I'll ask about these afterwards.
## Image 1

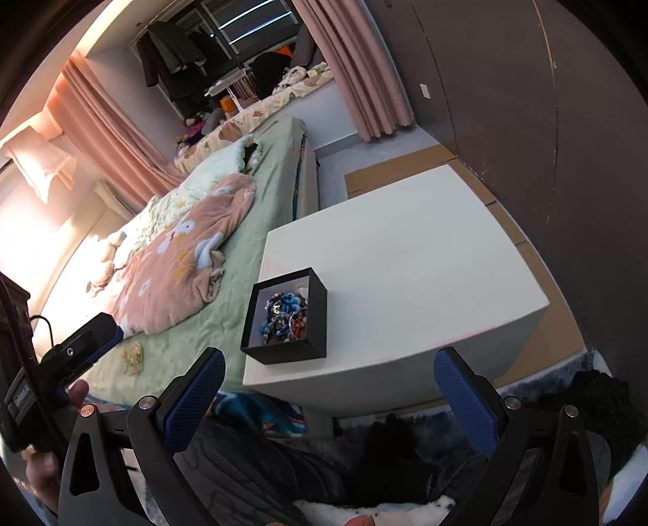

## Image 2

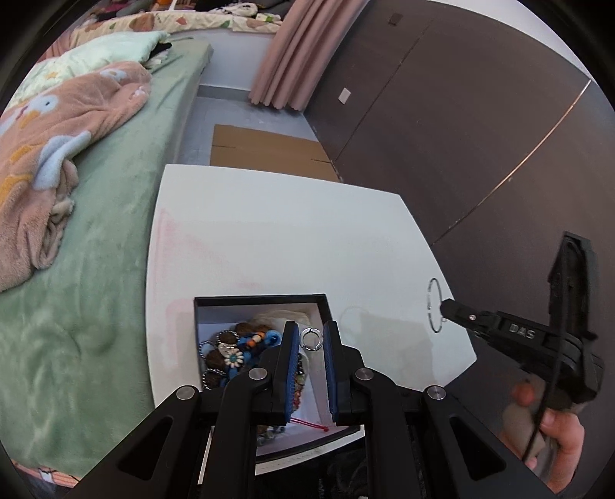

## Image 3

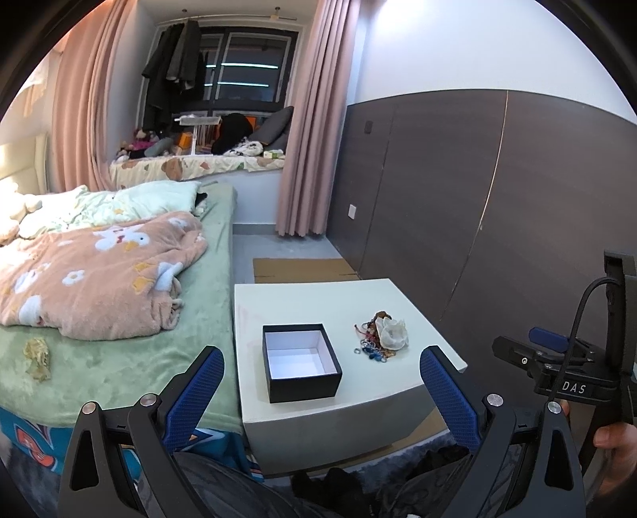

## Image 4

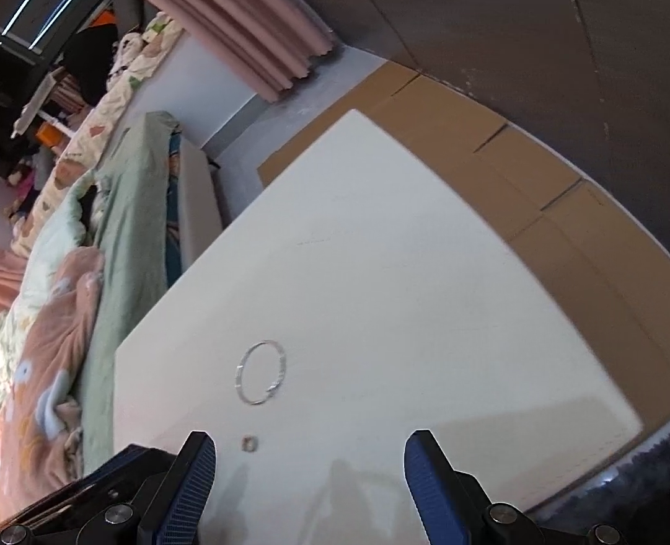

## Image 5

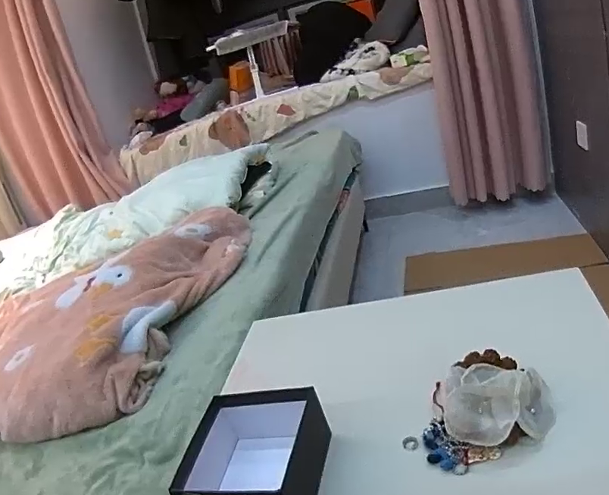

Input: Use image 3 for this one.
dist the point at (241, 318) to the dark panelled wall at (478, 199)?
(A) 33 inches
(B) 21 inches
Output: A
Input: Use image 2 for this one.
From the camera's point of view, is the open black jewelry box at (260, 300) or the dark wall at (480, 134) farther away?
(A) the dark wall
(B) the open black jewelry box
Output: A
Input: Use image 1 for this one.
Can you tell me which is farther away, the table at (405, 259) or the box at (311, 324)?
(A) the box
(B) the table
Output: B
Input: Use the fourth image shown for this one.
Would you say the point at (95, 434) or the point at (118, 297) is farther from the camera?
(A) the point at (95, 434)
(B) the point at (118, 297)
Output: B
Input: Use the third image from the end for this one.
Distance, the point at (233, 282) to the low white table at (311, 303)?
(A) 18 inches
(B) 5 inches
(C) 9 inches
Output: C
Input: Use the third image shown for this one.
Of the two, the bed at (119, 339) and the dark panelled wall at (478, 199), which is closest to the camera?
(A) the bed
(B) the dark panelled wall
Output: A
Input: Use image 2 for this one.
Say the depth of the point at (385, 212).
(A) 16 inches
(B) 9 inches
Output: A
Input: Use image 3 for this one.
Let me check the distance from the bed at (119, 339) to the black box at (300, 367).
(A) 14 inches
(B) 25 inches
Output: A
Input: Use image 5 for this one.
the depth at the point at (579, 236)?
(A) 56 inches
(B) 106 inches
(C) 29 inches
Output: A
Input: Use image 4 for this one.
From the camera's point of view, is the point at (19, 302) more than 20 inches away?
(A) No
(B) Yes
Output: B
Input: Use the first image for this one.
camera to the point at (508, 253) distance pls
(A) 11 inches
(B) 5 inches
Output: A
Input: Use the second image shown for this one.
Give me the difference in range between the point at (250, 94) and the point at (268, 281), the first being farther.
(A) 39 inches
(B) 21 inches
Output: A
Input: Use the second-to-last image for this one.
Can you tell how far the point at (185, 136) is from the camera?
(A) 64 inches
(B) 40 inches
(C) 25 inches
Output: A
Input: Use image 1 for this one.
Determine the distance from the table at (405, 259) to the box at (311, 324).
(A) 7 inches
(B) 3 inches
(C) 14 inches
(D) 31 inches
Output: A
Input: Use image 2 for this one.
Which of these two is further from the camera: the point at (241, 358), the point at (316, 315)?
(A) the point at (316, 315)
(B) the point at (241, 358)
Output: A
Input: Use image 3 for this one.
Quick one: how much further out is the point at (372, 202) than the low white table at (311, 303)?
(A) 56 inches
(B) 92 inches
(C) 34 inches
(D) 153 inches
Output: C
